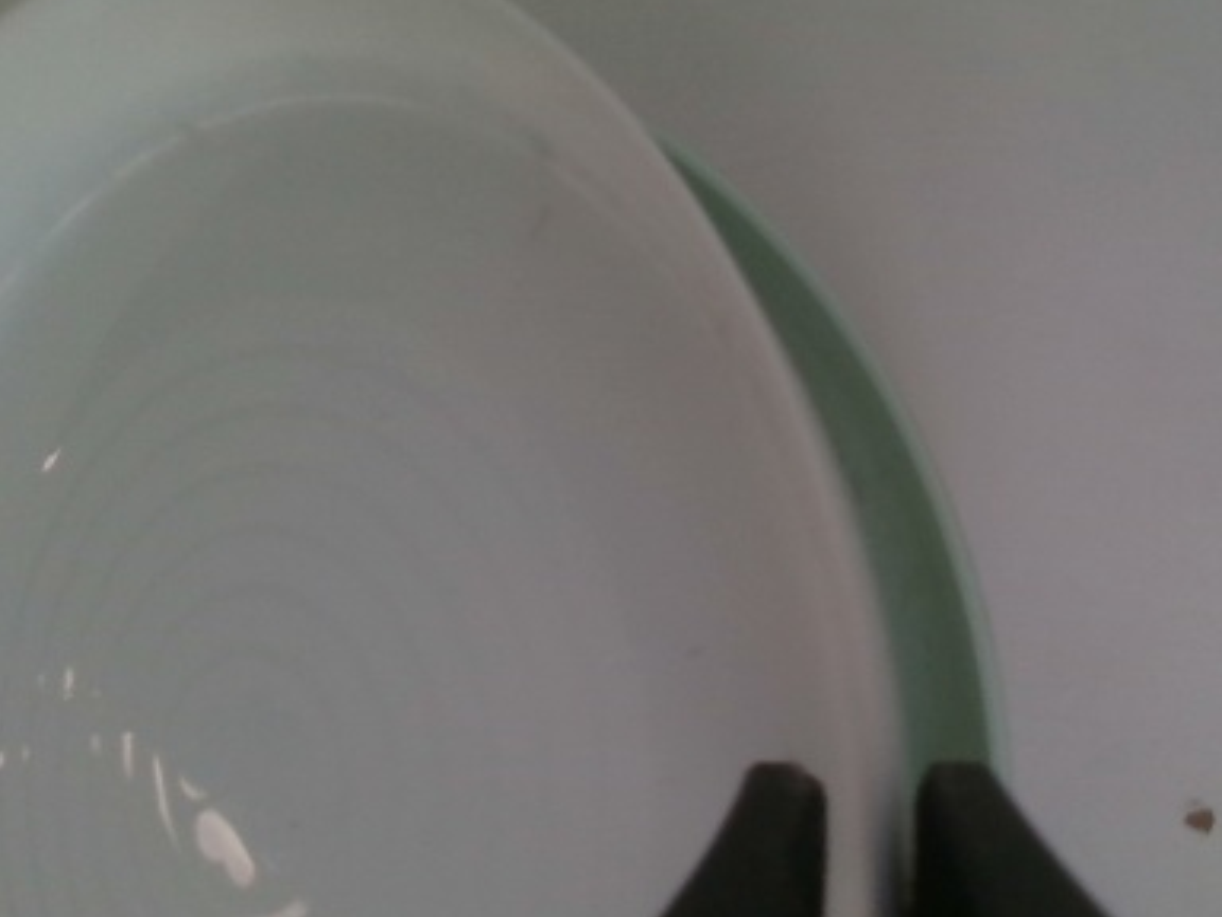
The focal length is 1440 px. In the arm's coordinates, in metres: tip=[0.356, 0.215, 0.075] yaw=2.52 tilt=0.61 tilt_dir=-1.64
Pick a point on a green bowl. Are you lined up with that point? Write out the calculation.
Green bowl: at (892, 517)
Where the gripper would land if lowered straight down: (1005, 819)
Gap right in the image ≈ -0.013 m
Gap up in the image ≈ 0.036 m
Image right, in the arm's axes = (cos(yaw), sin(yaw)) = (cos(2.52), sin(2.52)) = (-0.813, 0.582)
Image up, in the arm's axes = (-sin(yaw), cos(yaw)) = (-0.582, -0.813)
Move = gap right × image right + gap up × image up = -0.013 × (-0.813, 0.582) + 0.036 × (-0.582, -0.813) = (-0.010, -0.037) m
New position = tip + move = (0.356, 0.215) + (-0.010, -0.037) = (0.346, 0.178) m
Length of the move = √((-0.010)² + (-0.037)²) = 0.038 m
Lined up (within 0.02 m)? 0.038 ≥ 0.02, so no
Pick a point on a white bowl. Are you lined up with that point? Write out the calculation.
White bowl: at (249, 517)
Where the gripper would land if lowered straight down: (1005, 819)
Gap right in the image ≈ -0.097 m
Gap up in the image ≈ 0.038 m
Image right, in the arm's axes = (cos(yaw), sin(yaw)) = (cos(2.52), sin(2.52)) = (-0.813, 0.582)
Image up, in the arm's axes = (-sin(yaw), cos(yaw)) = (-0.582, -0.813)
Move = gap right × image right + gap up × image up = -0.097 × (-0.813, 0.582) + 0.038 × (-0.582, -0.813) = (0.057, -0.087) m
New position = tip + move = (0.356, 0.215) + (0.057, -0.087) = (0.413, 0.128) m
Length of the move = √(0.057² + (-0.087)²) = 0.104 m
Lined up (within 0.02 m)? 0.104 ≥ 0.02, so no
